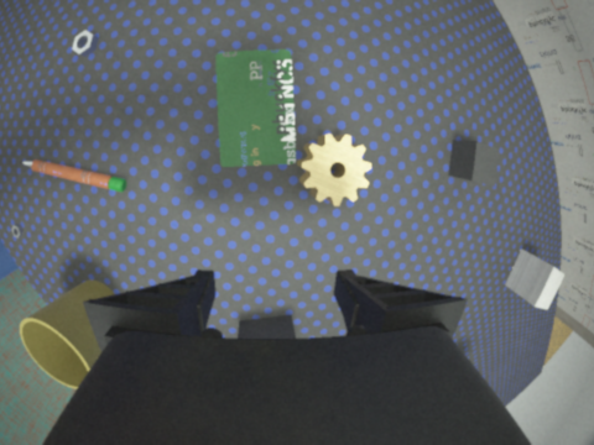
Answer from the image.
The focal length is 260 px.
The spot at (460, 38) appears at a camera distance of 0.17 metres.
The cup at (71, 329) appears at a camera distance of 0.12 metres.
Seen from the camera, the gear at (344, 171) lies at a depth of 0.17 metres.
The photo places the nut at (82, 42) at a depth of 0.13 metres.
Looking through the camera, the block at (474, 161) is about 0.17 metres away.
